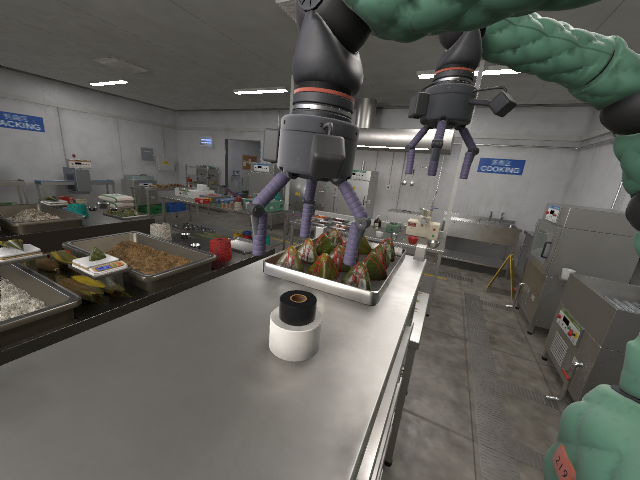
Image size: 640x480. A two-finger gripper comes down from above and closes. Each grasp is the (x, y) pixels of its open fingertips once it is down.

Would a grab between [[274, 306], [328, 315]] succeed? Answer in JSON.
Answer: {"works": true}

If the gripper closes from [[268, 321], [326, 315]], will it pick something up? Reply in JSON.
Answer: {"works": true}

